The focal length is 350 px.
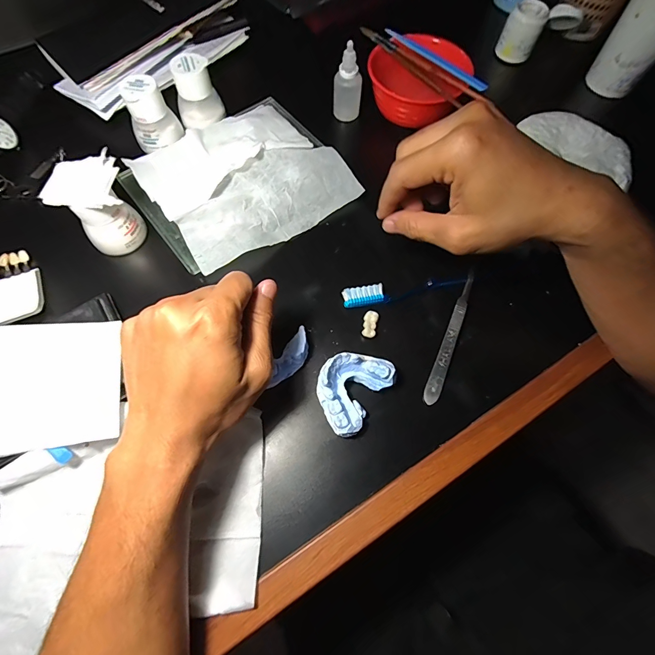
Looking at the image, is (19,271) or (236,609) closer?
(236,609)

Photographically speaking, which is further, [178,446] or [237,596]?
[237,596]

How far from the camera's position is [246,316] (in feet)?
0.769

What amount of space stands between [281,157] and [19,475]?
34.5 cm

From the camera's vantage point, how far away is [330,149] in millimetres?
364

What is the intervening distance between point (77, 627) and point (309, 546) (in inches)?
5.28

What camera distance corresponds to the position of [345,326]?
0.318 m

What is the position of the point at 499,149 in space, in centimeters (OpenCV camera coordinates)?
(10.1, -10.5, 20.8)

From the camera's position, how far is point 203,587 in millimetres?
240

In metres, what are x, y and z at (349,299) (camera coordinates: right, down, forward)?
(0.020, -0.025, 0.319)

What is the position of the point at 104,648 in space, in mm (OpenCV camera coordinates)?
(-110, 159, 174)

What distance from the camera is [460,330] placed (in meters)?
0.311

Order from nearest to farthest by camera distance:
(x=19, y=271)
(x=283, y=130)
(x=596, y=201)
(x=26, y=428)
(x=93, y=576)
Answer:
(x=93, y=576) < (x=596, y=201) < (x=26, y=428) < (x=19, y=271) < (x=283, y=130)

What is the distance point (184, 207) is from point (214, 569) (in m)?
0.300

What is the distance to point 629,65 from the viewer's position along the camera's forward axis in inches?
15.86

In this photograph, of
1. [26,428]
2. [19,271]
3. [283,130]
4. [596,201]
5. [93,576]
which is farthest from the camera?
[283,130]

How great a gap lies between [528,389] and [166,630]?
0.989 feet

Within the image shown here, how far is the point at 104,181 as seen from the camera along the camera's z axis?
0.293 m

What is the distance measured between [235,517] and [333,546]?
73 millimetres

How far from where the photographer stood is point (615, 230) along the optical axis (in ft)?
0.713

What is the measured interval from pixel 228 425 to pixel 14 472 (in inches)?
6.40

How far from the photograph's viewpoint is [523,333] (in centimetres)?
33.0
